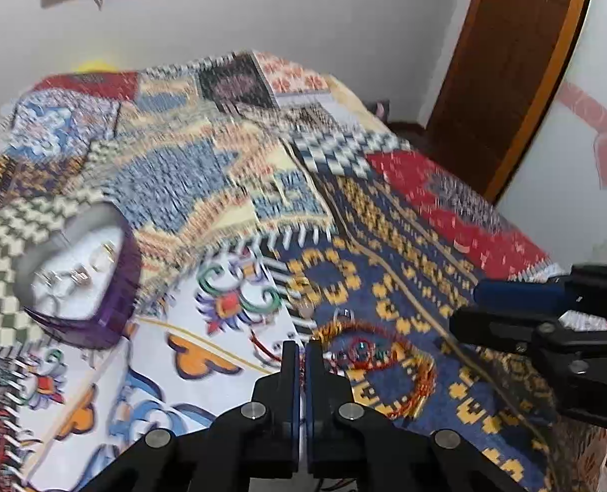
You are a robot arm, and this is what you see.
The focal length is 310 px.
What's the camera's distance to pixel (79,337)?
The camera is 0.147 meters from pixel (79,337).
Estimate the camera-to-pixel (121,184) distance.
I'd say 0.244 meters.
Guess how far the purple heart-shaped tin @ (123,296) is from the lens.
It's roughly 0.167 meters from the lens.
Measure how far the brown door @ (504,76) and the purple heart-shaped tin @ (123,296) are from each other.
My estimate is 1.966 meters.
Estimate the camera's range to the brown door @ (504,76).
The depth is 1.285 meters.
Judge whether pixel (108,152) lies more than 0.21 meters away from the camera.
Yes.
